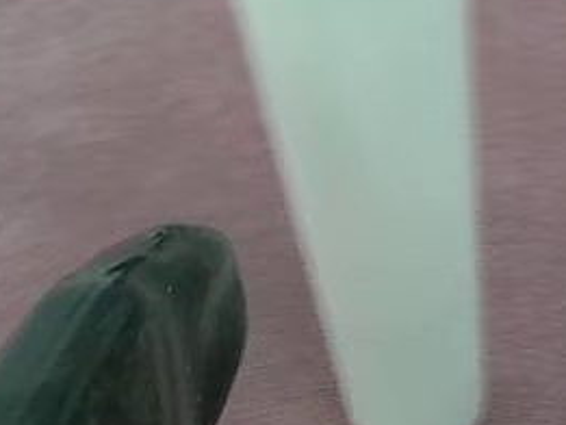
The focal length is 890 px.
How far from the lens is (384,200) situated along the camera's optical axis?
5.25 inches

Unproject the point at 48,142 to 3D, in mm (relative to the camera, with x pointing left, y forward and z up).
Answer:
(75, 306, 24)

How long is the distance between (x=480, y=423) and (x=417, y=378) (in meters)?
0.033

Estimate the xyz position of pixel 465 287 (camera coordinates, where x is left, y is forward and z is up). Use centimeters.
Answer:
(-3.2, 15.1, -1.3)

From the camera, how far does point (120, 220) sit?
0.266m

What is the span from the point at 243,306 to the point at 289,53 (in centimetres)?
3.5

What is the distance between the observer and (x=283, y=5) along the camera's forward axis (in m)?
0.115

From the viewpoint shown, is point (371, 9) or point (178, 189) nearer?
point (371, 9)

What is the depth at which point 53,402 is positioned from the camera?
6.6cm

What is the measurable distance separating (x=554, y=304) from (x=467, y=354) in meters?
0.050

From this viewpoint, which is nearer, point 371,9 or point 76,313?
point 76,313

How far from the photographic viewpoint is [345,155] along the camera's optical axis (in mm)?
129

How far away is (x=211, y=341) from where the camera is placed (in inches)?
3.81

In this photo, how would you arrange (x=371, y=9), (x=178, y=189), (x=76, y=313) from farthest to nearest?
(x=178, y=189), (x=371, y=9), (x=76, y=313)

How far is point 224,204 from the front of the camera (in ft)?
0.858

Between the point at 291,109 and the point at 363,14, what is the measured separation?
20mm

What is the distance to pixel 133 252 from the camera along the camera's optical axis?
0.296 ft

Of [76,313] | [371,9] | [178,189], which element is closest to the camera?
[76,313]

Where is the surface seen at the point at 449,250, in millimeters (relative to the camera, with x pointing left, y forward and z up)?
(-28, 143, -6)

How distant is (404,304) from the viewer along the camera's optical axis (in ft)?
0.482

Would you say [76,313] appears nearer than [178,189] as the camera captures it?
Yes

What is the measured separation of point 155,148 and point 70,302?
0.216m

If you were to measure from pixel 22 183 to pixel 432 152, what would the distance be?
18.9 centimetres
